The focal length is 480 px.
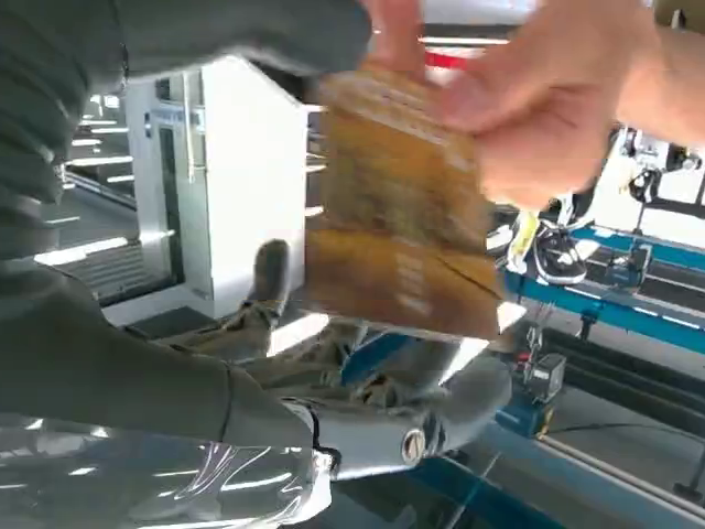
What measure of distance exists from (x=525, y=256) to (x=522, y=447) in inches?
37.69

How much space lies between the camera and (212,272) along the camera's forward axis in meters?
3.545

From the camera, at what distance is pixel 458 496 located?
6.758ft

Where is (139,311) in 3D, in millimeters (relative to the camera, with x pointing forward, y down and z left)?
(3668, 352, 1592)

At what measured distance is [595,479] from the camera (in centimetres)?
207.6

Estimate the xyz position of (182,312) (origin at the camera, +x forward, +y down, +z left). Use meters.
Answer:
(3.862, 0.381, 1.342)

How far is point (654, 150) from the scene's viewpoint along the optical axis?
350.5cm

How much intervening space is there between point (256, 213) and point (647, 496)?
2.999m

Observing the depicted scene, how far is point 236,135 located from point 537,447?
270.6 centimetres

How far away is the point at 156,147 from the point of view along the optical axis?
3.699 metres

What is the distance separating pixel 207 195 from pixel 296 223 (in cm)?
93.4

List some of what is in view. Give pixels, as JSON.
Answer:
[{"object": "golden-brown card", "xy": [399, 211]}]

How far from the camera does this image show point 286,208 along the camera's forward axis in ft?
13.024

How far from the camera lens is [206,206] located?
11.062ft

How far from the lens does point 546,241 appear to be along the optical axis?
1.937 metres
